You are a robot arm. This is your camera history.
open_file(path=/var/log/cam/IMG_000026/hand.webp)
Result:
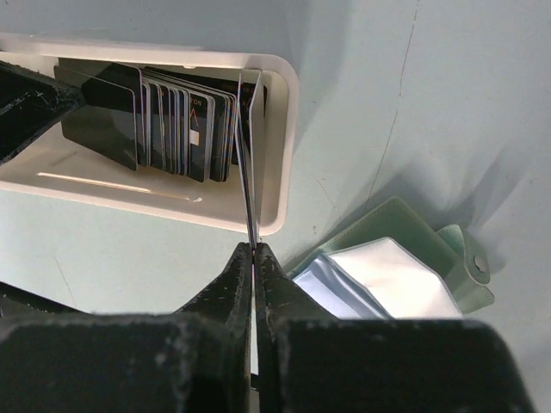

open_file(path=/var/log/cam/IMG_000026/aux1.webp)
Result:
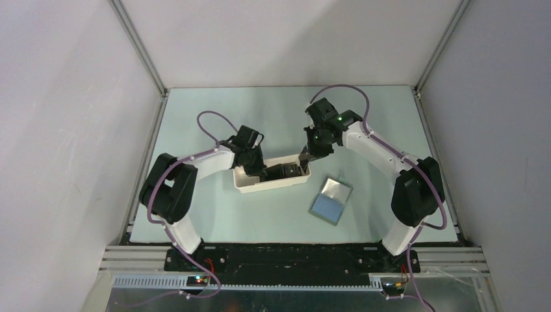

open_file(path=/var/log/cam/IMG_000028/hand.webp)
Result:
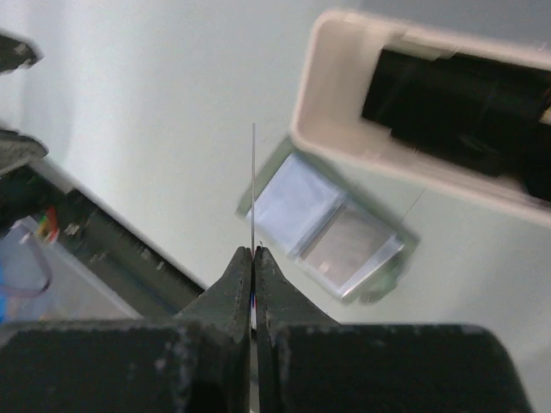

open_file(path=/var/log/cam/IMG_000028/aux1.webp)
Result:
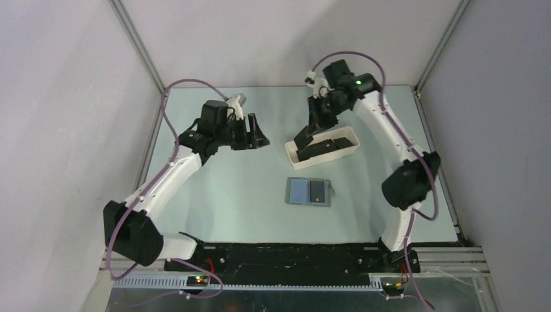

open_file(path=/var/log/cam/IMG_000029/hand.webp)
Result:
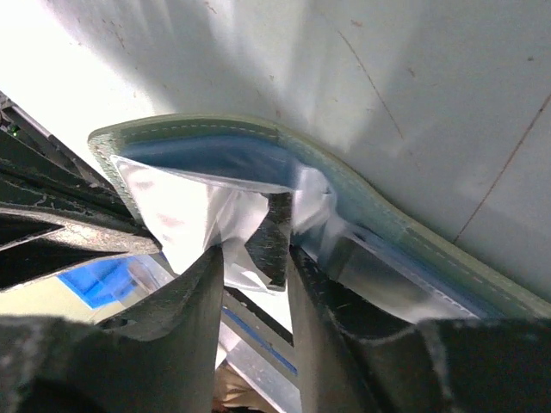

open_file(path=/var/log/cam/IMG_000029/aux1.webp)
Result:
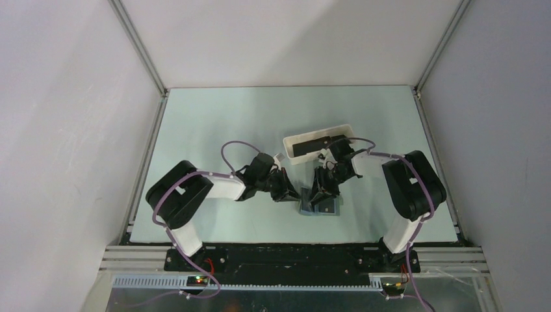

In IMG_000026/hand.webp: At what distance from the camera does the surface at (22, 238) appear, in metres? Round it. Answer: It's about 0.35 m away.
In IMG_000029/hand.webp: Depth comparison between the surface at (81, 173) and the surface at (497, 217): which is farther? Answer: The surface at (81, 173) lies farther out.
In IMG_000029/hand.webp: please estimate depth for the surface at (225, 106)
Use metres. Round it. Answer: Around 0.12 m.
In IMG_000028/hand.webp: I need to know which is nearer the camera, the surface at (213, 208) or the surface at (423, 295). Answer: The surface at (423, 295) is nearer.
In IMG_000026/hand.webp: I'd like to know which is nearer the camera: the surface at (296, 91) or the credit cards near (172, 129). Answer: The nearer one is the surface at (296, 91).
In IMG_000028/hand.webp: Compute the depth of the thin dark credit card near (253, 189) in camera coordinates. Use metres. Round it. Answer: About 0.39 m.
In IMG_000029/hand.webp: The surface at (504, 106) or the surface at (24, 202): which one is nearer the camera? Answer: The closer one is the surface at (504, 106).
